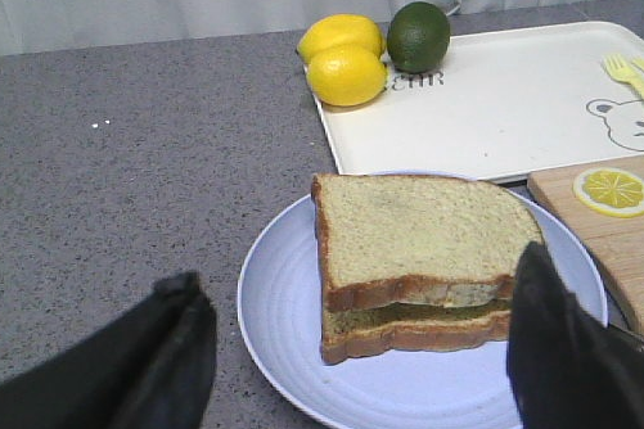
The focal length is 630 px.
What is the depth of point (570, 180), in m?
0.493
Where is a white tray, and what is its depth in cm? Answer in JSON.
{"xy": [523, 102], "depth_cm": 62.4}
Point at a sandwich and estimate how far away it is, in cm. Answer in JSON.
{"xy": [420, 249], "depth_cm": 36.9}
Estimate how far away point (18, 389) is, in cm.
7.2
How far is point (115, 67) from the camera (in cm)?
69.7
